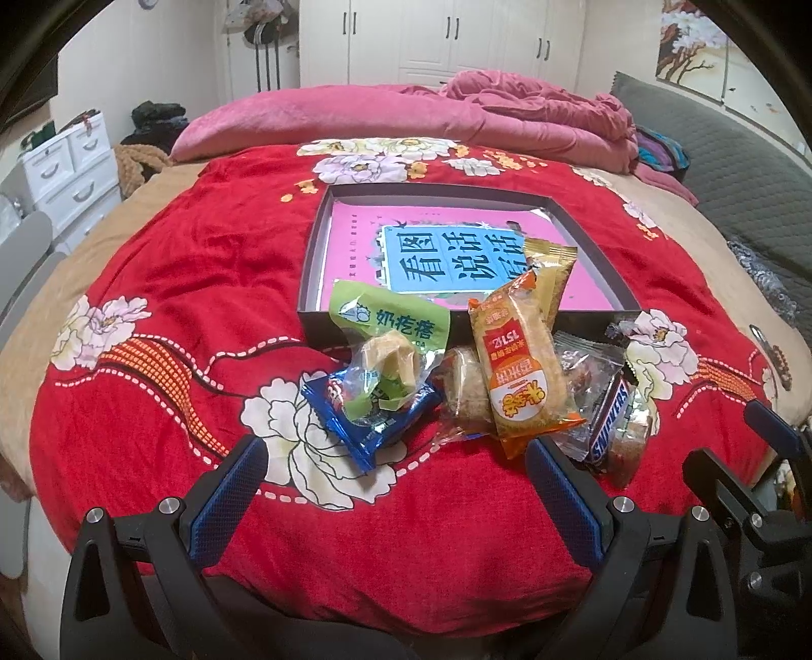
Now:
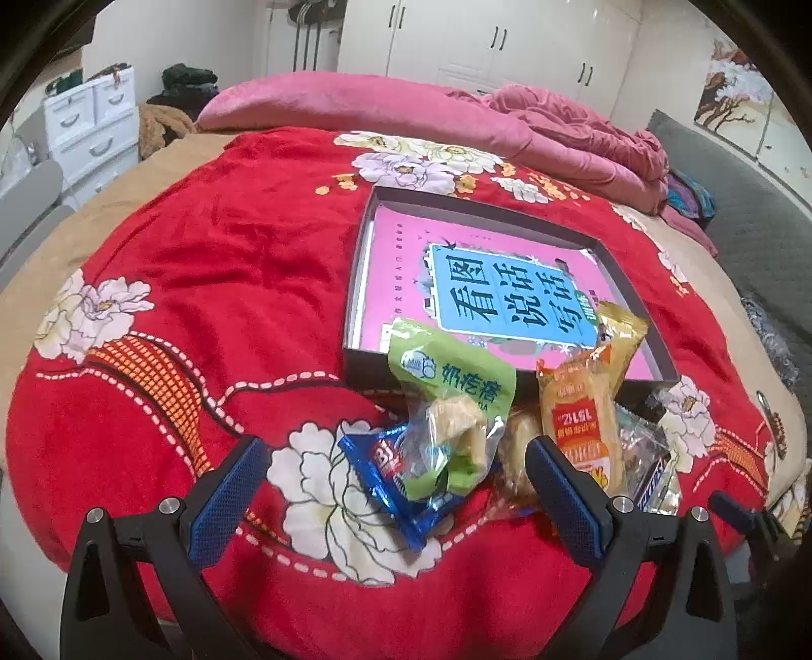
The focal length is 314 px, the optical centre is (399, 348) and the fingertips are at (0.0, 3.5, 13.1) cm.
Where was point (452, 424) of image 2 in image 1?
[380, 352]
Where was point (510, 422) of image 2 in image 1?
[449, 356]
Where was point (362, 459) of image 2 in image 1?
[320, 401]
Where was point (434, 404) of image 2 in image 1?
[368, 341]
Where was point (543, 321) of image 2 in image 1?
[491, 274]
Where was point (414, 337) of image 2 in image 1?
[351, 292]
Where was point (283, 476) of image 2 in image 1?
[253, 417]
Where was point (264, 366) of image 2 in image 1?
[239, 339]
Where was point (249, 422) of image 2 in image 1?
[227, 380]
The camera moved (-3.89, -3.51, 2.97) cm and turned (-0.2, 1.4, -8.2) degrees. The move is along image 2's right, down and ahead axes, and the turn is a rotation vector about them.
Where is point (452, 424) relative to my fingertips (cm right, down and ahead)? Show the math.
In image 1: (380, 352)
Lens distortion: small
Without the rotation = (380, 352) rotated by (0.2, -1.4, 8.2) degrees = (372, 348)
Parallax in x = 372 − 452 = -80 px
Pixels from centre = 372 − 399 = -27 px
Depth = (focal length × move right − pixels from centre × move ahead) ÷ parallax = (314 × (-3.89) − (-27) × 2.97) ÷ (-80) = (-1221.46 − (-80.19)) ÷ (-80) = -1141.27 ÷ (-80) = 14.3 cm
Right of the camera ≈ 2.5 cm
Down from the camera ≈ 3.6 cm
From the fingertips = (right, down, depth) − fingertips = (2.5, 3.6, 14.3) − (0.0, 3.5, 13.1) = (2.5, 0.1, 1.2) cm
If I closed now, would that point be between the fingertips? maybe
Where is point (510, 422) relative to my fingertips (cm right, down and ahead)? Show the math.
In image 1: (449, 356)
Lens distortion: too large to triangulate
Depth by eye ≈ 17.9 cm
Right of the camera ≈ 6.7 cm
Down from the camera ≈ 4.5 cm
From the fingertips = (right, down, depth) − fingertips = (6.7, 4.5, 17.9) − (0.0, 3.5, 13.1) = (6.7, 1.0, 4.8) cm
If I closed now, would that point be between the fingertips? no
